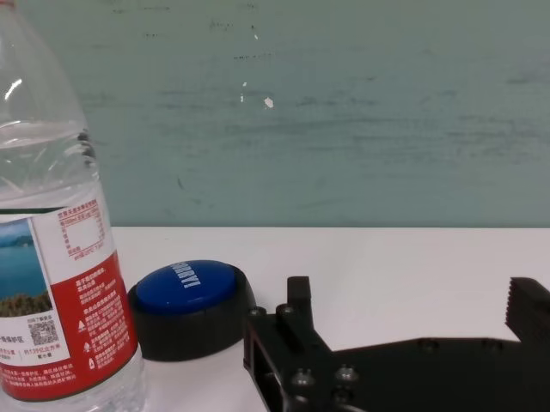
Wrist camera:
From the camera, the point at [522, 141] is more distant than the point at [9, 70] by 235mm.
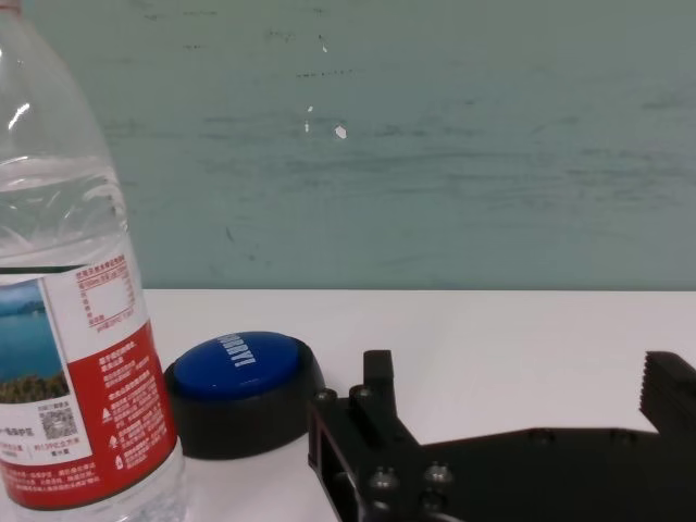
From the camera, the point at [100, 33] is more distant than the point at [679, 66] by 94mm.
